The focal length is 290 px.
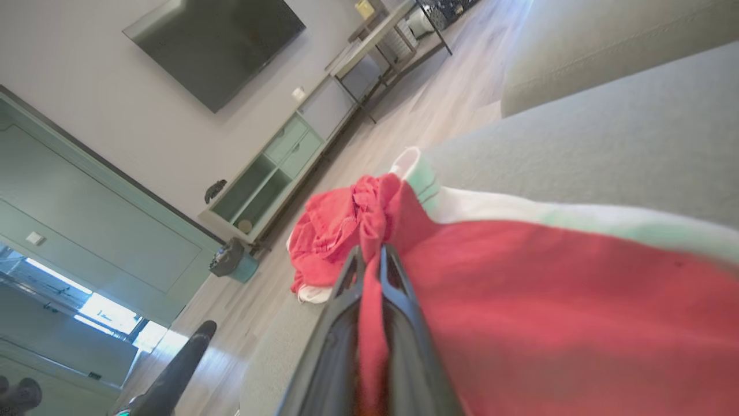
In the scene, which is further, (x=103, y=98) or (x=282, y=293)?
(x=103, y=98)

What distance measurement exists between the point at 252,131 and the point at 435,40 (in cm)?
192.7

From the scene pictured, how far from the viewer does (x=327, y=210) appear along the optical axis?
16.35 inches

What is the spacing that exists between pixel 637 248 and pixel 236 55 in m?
2.762

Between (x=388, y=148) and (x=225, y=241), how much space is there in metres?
1.329

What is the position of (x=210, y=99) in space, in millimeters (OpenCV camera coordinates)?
(-1196, -986, 2099)

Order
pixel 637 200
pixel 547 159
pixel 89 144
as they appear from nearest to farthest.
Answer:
pixel 637 200 < pixel 547 159 < pixel 89 144

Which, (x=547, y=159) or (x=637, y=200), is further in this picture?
(x=547, y=159)

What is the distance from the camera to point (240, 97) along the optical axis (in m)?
2.306

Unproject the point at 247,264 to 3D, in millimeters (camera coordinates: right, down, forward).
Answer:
(-834, 228, 1927)

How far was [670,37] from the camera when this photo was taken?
0.313 metres

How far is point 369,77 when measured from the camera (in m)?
2.610

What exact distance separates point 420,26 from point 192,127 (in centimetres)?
255.9

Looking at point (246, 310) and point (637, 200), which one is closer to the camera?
point (637, 200)

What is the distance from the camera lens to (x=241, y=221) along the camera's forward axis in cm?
198.6

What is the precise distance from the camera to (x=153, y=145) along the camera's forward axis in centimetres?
200.2

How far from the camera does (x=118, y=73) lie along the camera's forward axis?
1871 millimetres

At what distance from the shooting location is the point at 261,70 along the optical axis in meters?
2.328

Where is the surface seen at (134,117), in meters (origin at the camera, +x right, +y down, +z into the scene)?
(-1.650, -0.794, 1.936)

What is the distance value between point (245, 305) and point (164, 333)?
1853 millimetres

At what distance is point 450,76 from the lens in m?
1.753

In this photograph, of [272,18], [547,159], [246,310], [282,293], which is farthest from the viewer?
[272,18]

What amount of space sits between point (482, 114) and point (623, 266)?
1.227 meters
